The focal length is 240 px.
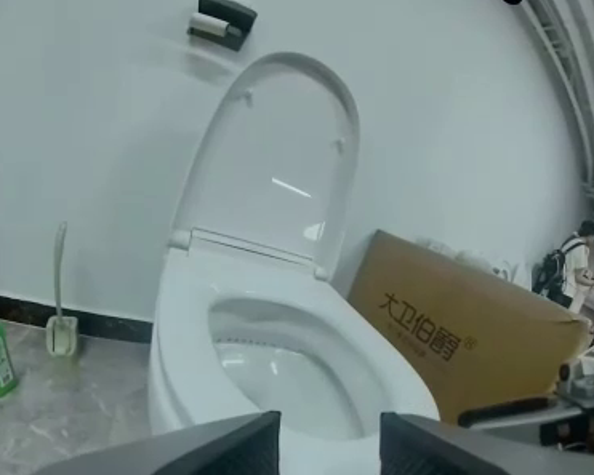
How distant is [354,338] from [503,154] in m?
1.589

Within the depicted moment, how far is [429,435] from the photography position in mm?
51

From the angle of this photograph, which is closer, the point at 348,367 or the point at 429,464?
the point at 429,464

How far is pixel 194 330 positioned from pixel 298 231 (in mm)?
410

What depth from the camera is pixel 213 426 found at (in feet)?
0.227

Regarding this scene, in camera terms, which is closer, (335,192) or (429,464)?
(429,464)

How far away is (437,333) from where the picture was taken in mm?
576

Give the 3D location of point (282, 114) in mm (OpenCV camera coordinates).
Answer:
(-38, -300, 588)

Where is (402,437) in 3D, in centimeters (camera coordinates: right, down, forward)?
(3.7, 6.9, 6.1)

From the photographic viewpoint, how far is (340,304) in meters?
0.486

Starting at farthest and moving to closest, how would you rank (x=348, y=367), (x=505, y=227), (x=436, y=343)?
(x=505, y=227) → (x=436, y=343) → (x=348, y=367)

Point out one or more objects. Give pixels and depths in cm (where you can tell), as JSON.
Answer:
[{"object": "seat ring", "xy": [362, 379]}, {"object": "lid", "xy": [276, 155], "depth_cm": 58.7}]

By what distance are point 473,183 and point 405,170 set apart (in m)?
0.516

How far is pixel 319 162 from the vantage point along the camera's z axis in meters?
0.634

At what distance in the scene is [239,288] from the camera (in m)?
0.410

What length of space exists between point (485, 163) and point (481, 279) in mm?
1008

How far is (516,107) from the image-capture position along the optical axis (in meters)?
1.168

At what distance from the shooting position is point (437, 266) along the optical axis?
25.93 inches
